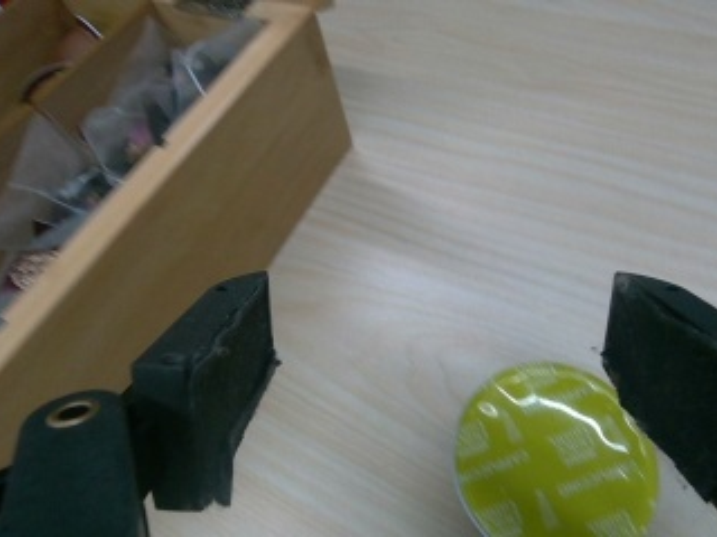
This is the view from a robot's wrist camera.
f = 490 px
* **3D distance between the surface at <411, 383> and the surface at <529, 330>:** 2.0 inches
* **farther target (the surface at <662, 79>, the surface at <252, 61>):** the surface at <662, 79>
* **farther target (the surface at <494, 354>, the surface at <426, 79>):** the surface at <426, 79>
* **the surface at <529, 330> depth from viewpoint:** 7.2 inches
